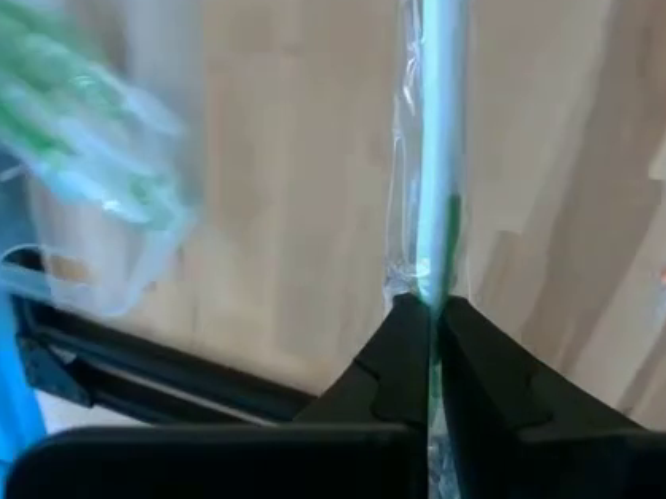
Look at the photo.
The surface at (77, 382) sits 431 mm from the camera.
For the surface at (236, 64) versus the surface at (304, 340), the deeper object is the surface at (304, 340).
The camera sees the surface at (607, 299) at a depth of 264 mm.
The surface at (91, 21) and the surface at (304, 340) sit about 224 mm from each other.
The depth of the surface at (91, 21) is 275 mm.
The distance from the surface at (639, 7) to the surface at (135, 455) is 238 mm.
